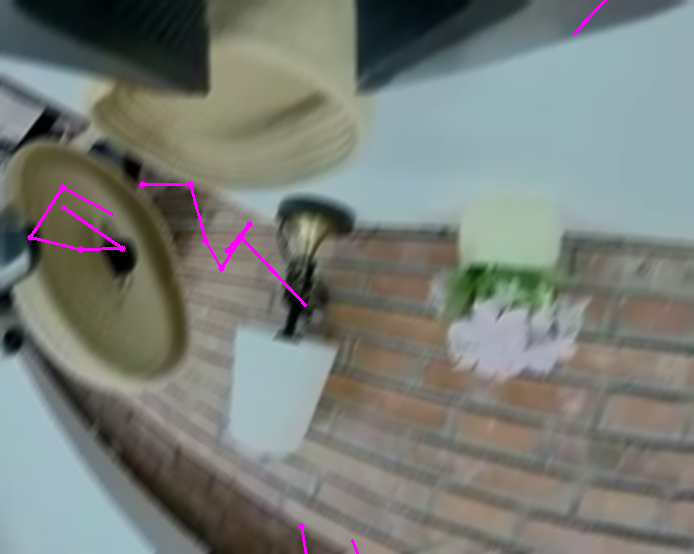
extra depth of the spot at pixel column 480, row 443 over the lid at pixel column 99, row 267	24 centimeters
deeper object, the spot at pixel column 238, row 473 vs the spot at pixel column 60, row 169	the spot at pixel column 238, row 473
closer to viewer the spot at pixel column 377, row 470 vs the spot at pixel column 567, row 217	the spot at pixel column 567, row 217
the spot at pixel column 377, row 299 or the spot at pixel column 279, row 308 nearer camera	the spot at pixel column 377, row 299
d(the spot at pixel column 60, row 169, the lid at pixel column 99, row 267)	8 centimeters
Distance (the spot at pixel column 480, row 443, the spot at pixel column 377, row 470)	16 centimeters
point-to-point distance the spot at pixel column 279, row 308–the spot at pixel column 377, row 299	20 centimeters
